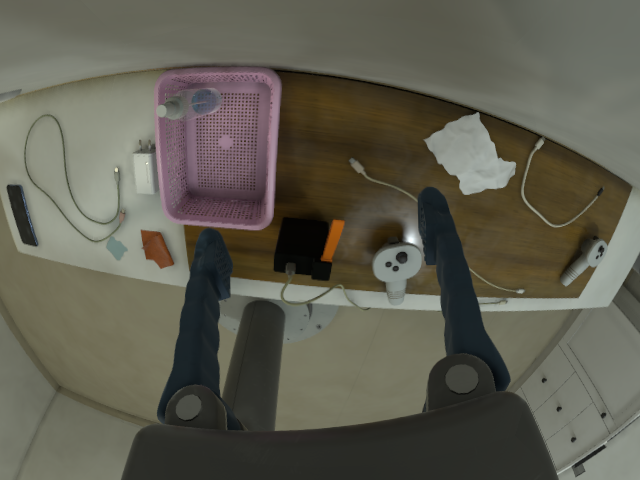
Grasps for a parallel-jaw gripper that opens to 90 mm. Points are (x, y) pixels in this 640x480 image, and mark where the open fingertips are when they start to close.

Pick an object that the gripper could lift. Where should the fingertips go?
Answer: [[365, 257], [420, 244]]

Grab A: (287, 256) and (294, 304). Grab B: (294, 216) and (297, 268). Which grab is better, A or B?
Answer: A

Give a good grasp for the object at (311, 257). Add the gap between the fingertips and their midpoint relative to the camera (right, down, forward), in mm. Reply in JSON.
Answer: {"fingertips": [[273, 281], [303, 279]], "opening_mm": 36, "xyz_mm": [-38, 48, 342]}

